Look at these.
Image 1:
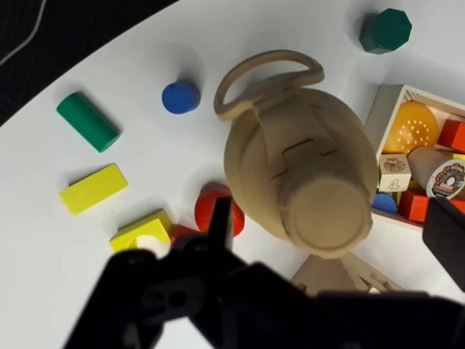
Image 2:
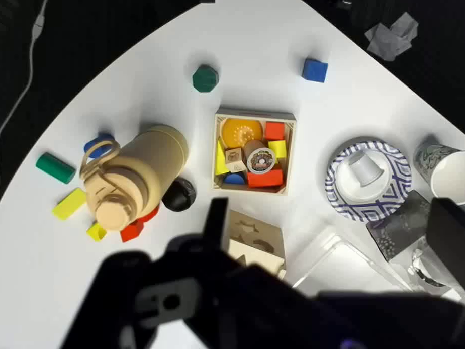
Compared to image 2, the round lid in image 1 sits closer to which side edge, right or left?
right
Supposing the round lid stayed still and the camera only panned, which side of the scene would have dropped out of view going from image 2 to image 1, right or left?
right
